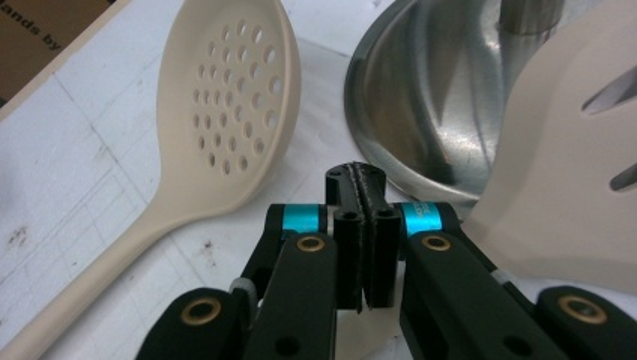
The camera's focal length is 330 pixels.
Which has the larger depth value, the surface at x=44, y=59 or the surface at x=504, y=197? the surface at x=44, y=59
farther from camera: the surface at x=407, y=234 or the surface at x=190, y=123? the surface at x=190, y=123
From where this photo was taken, how far away is the surface at x=235, y=135 in cm? 14.1 centimetres
does the surface at x=262, y=44 sit closer to the lens than the surface at x=373, y=215 does no
Please give distance of the surface at x=235, y=135 from the surface at x=262, y=44. Measure in cm. 3.9 centimetres
